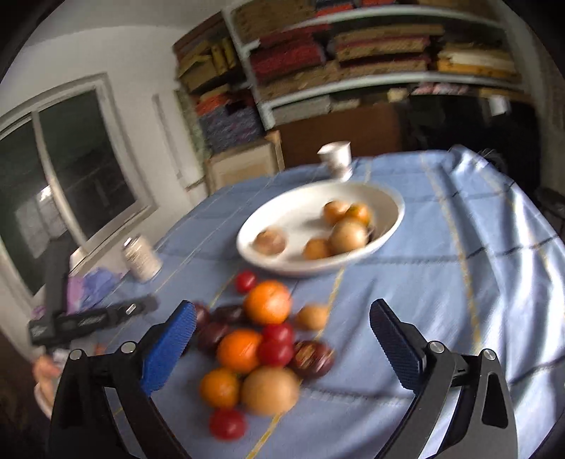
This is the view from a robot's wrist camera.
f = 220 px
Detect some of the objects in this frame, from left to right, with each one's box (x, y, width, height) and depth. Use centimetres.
- white can: [123, 235, 39, 47]; 37.8 cm
- dark red fruit: [197, 322, 33, 33]; 19.1 cm
- orange fruit: [199, 368, 42, 41]; 14.4 cm
- orange fruit: [216, 329, 46, 45]; 16.3 cm
- red cherry tomato: [235, 270, 22, 24]; 26.6 cm
- brown round fruit: [241, 367, 58, 49]; 13.6 cm
- orange fruit: [243, 280, 49, 45]; 20.6 cm
- brown round fruit: [253, 228, 34, 28]; 30.3 cm
- red cherry tomato: [257, 340, 37, 27]; 15.5 cm
- red cherry tomato: [262, 322, 33, 22]; 18.5 cm
- brown round fruit: [289, 341, 46, 38]; 15.9 cm
- brown round fruit: [296, 303, 33, 27]; 19.5 cm
- brown round fruit: [302, 238, 30, 22]; 25.8 cm
- white paper cup: [317, 141, 35, 40]; 48.2 cm
- brown round fruit: [323, 200, 27, 26]; 32.2 cm
- brown round fruit: [329, 218, 39, 37]; 23.6 cm
- orange fruit: [345, 203, 26, 23]; 28.7 cm

